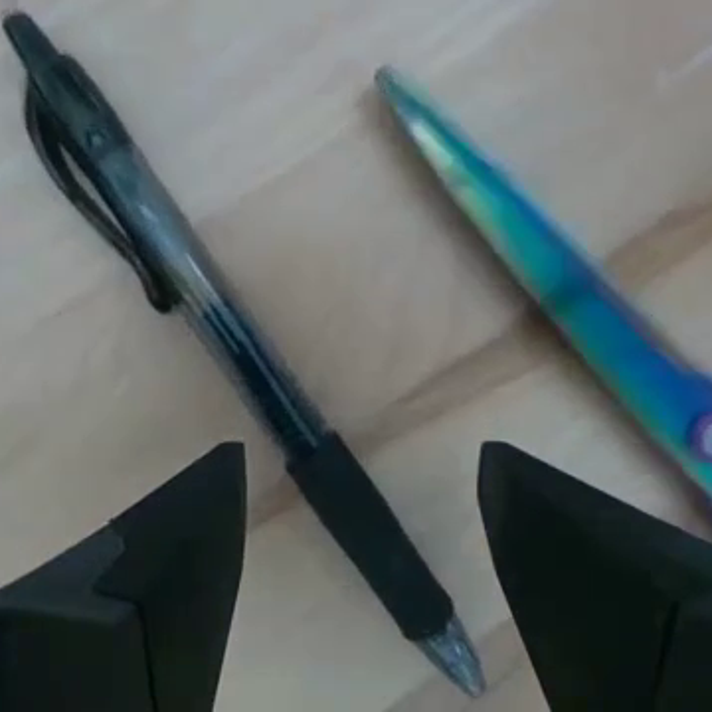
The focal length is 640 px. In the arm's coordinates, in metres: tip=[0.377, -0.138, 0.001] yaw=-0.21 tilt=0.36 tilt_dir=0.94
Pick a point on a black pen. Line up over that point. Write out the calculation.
Black pen: at (76, 129)
Going straight down, the gripper lands at: (364, 471)
Gap right in the picture ≈ -0.048 m
Gap up in the picture ≈ 0.057 m
Picture right, in the arm's axes = (cos(yaw), sin(yaw)) = (cos(-0.21), sin(-0.21)) = (0.978, -0.208)
Picture up, in the arm's axes = (-sin(yaw), cos(yaw)) = (0.208, 0.978)
Move = gap right * picture right + gap up * picture up = -0.048 * (0.978, -0.208) + 0.057 * (0.208, 0.978) = (-0.035, 0.066) m
Goal = tip + move = (0.377, -0.138) + (-0.035, 0.066) = (0.342, -0.072) m
Distance to move = sqrt((-0.035)^2 + 0.066^2) = 0.075 m
Lined up before the move (within 0.02 m)? 0.075 >= 0.02, so no
